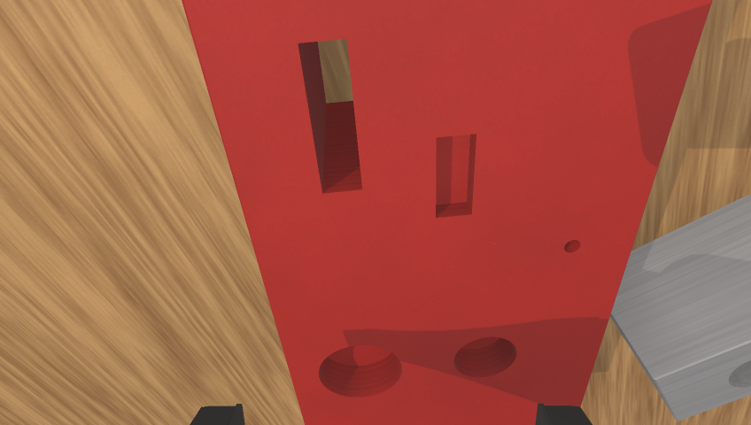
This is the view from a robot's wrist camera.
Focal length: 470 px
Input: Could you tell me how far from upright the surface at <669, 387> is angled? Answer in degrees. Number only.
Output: 90
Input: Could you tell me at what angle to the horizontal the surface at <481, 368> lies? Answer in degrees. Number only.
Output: 90
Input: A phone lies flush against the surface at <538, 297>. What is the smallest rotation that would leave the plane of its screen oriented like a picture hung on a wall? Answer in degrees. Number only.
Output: 90
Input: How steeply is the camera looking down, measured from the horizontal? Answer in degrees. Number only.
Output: 55
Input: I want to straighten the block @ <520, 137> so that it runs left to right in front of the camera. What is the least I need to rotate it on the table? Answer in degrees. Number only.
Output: 86
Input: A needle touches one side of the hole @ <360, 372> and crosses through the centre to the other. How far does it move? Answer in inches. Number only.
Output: 1
